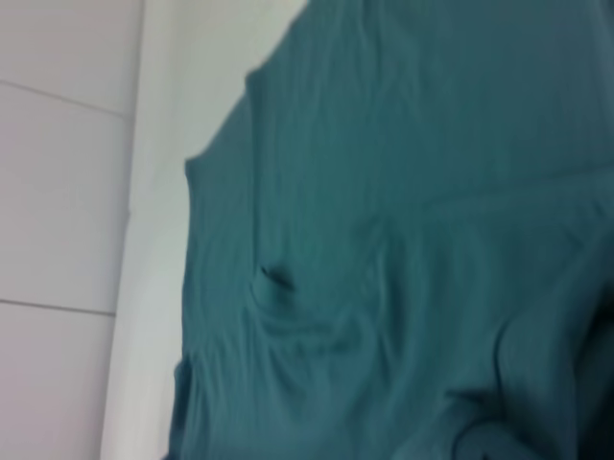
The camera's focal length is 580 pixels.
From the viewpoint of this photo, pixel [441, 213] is 31.0 cm away.
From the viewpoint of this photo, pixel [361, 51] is 41.3 cm away.
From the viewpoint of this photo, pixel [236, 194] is 58.3 cm away.
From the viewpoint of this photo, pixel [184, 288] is 67.2 cm away.
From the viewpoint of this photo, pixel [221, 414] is 52.2 cm away.
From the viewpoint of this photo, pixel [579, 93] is 25.1 cm away.
